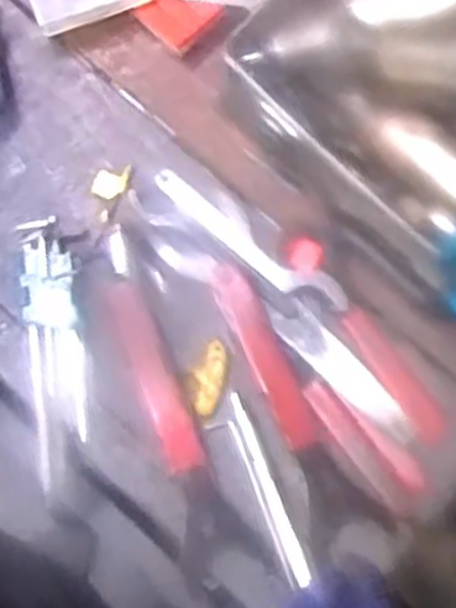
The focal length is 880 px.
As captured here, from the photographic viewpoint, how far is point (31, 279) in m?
0.684

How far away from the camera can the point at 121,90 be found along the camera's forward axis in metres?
0.749

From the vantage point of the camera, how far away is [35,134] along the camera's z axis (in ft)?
2.430

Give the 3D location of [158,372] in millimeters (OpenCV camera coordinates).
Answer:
(-54, 54, 682)

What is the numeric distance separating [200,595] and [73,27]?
0.467 m

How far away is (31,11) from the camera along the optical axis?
760 millimetres

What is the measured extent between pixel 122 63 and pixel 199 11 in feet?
0.247

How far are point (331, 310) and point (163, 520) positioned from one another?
0.204 meters

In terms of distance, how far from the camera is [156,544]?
0.658 metres

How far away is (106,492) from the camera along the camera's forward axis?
0.661 m

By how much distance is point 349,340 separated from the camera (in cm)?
67.1

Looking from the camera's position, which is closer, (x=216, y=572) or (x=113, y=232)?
(x=216, y=572)

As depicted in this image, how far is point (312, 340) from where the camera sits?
0.673 metres

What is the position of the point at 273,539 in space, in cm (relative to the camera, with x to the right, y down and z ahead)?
(3.4, 17.6, 64.4)

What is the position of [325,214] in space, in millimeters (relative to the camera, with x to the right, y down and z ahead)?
(74, -67, 681)

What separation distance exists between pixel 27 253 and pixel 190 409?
176 mm

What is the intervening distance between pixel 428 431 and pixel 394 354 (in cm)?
6.4

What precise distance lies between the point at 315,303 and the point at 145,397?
0.490 feet

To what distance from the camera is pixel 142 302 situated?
69.2 centimetres
